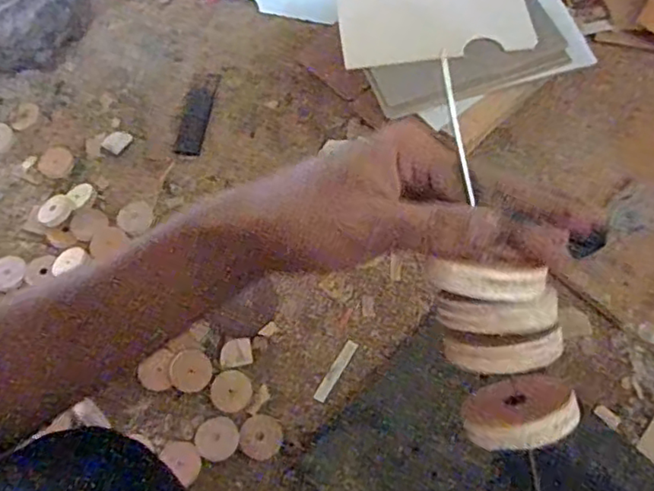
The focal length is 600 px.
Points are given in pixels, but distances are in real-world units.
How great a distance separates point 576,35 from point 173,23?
0.668 metres

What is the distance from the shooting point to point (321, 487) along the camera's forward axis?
71.7 centimetres

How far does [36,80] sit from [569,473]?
1016mm

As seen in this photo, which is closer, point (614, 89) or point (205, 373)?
point (205, 373)

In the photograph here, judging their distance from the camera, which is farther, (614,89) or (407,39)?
(614,89)

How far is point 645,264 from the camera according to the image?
2.576ft

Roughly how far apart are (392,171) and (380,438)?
53.3 centimetres

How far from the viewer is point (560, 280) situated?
2.628 ft

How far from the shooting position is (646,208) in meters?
0.810

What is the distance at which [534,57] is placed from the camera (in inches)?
30.45

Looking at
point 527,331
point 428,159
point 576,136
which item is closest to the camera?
point 527,331

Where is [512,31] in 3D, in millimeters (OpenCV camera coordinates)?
(240, -278, 780)

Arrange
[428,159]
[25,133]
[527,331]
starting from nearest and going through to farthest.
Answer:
1. [527,331]
2. [428,159]
3. [25,133]

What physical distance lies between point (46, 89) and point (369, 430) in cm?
78.3

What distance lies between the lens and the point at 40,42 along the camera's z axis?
0.983 meters

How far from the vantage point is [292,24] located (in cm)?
103.9

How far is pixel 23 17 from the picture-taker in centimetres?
93.1

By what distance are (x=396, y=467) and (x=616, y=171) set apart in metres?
0.500

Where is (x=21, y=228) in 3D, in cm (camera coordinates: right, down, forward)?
(-45.8, -2.6, 90.0)

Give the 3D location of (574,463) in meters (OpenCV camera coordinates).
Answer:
(0.292, 0.257, 0.714)

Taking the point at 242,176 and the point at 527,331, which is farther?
the point at 242,176

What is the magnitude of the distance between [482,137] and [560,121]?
0.394 ft

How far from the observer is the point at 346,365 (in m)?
0.769
